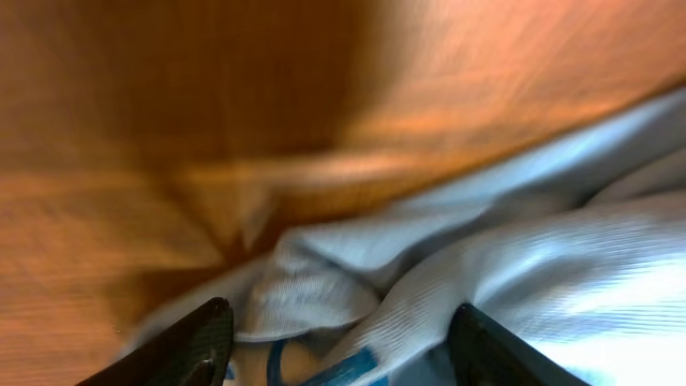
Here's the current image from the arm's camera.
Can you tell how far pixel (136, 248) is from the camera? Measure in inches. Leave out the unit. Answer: 4.0
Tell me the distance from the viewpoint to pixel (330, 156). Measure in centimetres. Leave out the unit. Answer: 8.9
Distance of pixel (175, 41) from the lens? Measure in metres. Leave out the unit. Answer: 0.074
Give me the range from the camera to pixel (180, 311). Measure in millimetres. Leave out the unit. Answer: 113
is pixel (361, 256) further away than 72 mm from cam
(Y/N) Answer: Y.
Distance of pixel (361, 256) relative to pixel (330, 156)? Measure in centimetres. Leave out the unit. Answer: 3.0
